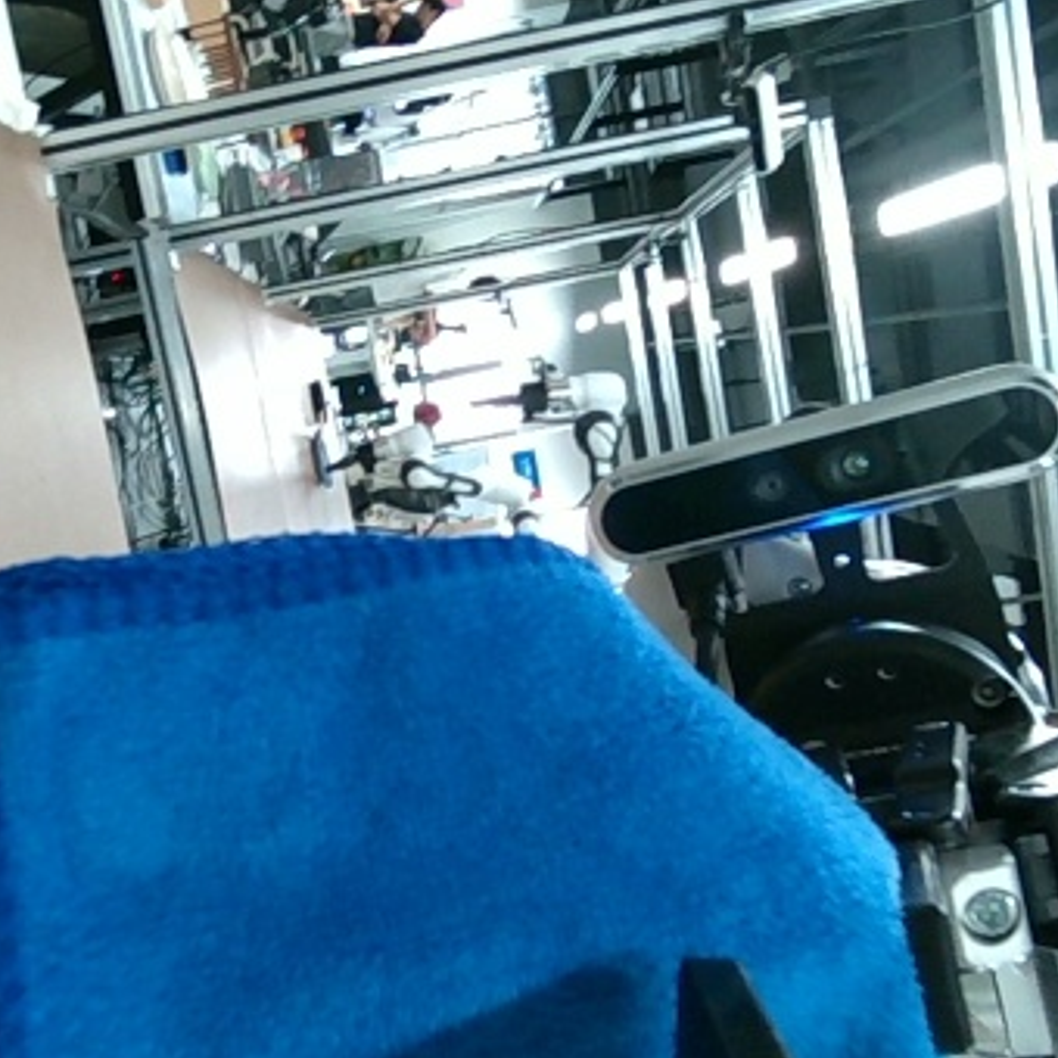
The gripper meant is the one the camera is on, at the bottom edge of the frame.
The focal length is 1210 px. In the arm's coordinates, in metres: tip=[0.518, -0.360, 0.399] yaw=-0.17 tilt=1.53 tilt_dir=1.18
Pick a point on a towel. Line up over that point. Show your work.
Towel: at (325, 844)
Where the gripper would land: (332, 1032)
Offset right in the image ≈ -0.023 m
Offset up in the image ≈ 0.010 m
Image right, in the arm's axes = (cos(yaw), sin(yaw)) = (cos(-0.17), sin(-0.17)) = (0.986, -0.169)
Image up, in the arm's axes = (-sin(yaw), cos(yaw)) = (0.169, 0.986)
Move = offset right × image right + offset up × image up = -0.023 × (0.986, -0.169) + 0.010 × (0.169, 0.986) = (-0.021, 0.014) m
Goal = tip + move = (0.518, -0.360) + (-0.021, 0.014) = (0.497, -0.346) m
Length of the move = √((-0.021)² + 0.014²) = 0.025 m
Lined up before moving (within 0.02 m)? 0.025 ≥ 0.02, so no
